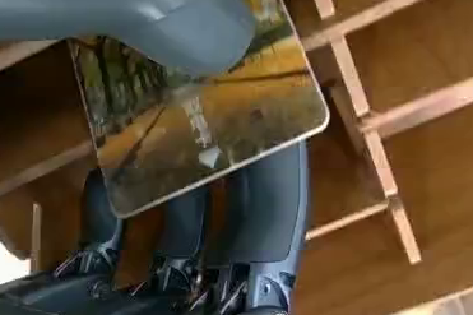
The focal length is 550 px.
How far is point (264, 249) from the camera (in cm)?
13.0
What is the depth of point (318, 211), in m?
0.16
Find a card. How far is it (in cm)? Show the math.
Pixel: (203, 109)
Endpoints: (90, 129), (297, 35)
Apparent size = sqrt((297 - 90)^2 + (129 - 35)^2) = 227 px
Physical size: about 5.4 cm
Depth = focal length * physical size / apparent size = 550 * 5.4 / 227 = 13.1 cm
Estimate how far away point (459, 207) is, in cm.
17.3
